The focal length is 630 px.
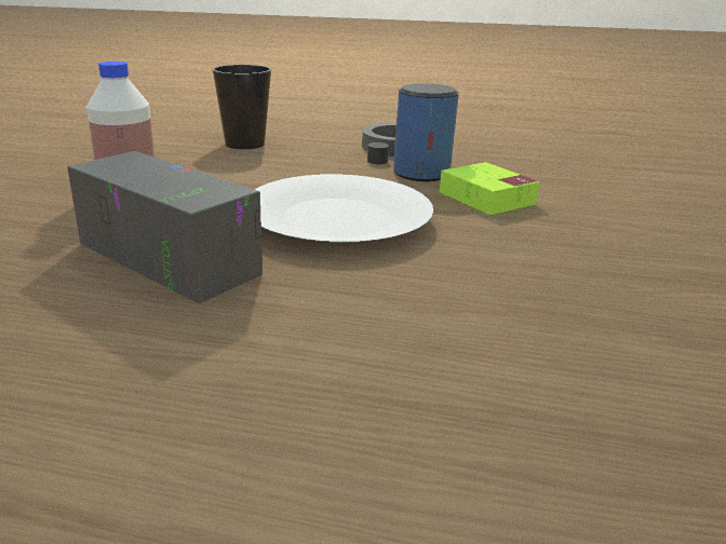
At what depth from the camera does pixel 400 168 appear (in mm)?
812

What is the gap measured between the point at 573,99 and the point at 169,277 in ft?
3.486

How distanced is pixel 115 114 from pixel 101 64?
57mm

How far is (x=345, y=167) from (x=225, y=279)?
14.68 inches

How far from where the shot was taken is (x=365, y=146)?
92.8cm

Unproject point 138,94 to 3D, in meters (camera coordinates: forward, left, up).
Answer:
(0.684, 0.247, 0.196)

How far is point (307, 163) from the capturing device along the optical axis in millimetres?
862

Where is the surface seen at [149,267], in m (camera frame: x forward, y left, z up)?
(0.531, 0.182, 0.004)

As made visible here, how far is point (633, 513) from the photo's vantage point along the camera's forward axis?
33.3 cm

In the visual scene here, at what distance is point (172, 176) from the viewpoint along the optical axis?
0.546 meters

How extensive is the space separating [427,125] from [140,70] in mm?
1004

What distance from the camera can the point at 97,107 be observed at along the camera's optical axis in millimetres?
662

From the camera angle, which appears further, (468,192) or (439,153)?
(439,153)

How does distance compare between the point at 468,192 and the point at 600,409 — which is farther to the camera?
the point at 468,192

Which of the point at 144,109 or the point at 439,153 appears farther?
the point at 439,153

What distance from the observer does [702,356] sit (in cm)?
47.0

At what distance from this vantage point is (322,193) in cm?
73.2
